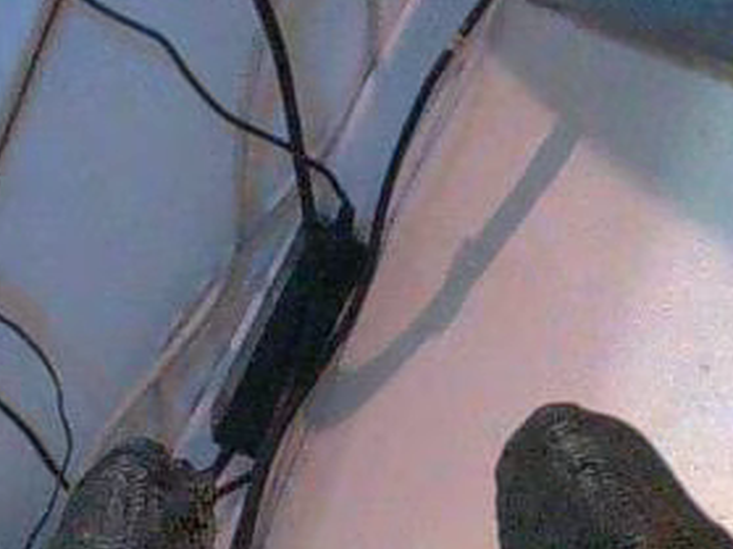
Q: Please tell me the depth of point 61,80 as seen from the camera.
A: 548 millimeters
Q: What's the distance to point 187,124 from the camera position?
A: 560 millimeters
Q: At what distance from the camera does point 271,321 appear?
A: 551 millimeters
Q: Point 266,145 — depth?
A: 564 millimeters
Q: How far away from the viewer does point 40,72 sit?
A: 546 millimeters
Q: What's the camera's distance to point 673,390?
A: 234 millimeters
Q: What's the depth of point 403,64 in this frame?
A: 563 millimeters
